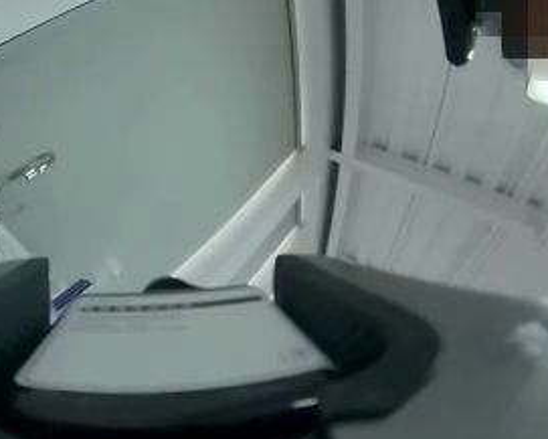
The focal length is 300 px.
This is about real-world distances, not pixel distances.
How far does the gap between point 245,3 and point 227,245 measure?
1.382 metres

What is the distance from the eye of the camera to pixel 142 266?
4.884 ft

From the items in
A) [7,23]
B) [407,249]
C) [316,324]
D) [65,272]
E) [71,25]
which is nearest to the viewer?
[316,324]

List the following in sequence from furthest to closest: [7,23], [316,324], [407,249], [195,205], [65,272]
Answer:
[407,249], [195,205], [65,272], [7,23], [316,324]

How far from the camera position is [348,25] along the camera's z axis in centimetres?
159.1

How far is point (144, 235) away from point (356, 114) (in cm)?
156.9

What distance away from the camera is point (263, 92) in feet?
5.353

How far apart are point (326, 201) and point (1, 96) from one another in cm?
276.9

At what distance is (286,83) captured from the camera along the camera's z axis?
181.3 cm

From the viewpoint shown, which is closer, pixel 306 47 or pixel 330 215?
pixel 306 47

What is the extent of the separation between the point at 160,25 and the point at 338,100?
1574 millimetres

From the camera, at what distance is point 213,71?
121.0 centimetres

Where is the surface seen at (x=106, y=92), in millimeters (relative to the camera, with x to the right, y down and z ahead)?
(-530, -396, 823)

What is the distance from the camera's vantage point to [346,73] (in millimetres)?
1872

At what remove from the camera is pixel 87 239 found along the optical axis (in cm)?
109.0

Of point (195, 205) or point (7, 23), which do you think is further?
point (195, 205)

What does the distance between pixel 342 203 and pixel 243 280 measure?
1063 millimetres

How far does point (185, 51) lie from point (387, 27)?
1329 mm

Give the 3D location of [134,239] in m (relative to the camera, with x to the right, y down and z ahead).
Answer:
(-0.610, 0.119, 1.327)

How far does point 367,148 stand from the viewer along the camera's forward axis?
2.464 metres

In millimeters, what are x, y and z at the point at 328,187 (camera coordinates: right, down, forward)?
(489, -276, 2897)

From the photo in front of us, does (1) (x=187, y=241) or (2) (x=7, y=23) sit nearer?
(2) (x=7, y=23)

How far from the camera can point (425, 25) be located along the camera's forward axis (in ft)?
5.124
